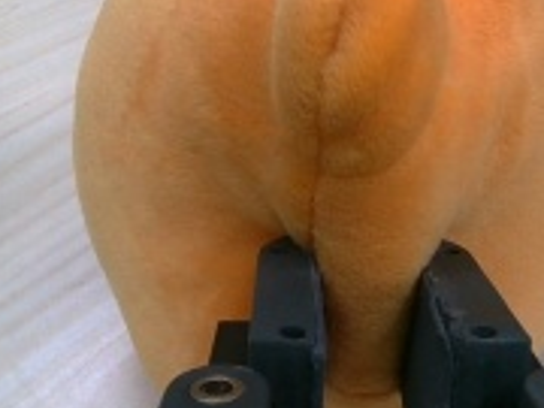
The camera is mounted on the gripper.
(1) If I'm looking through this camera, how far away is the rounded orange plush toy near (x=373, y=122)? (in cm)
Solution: approx. 8.1 cm
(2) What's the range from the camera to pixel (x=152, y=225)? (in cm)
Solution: approx. 10.4 cm
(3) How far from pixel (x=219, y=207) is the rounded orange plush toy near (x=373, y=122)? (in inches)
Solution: approx. 1.1 in
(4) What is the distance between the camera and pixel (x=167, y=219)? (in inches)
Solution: approx. 4.0 in
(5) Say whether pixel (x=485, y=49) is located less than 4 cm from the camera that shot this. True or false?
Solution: false
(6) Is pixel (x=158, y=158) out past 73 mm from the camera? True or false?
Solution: true
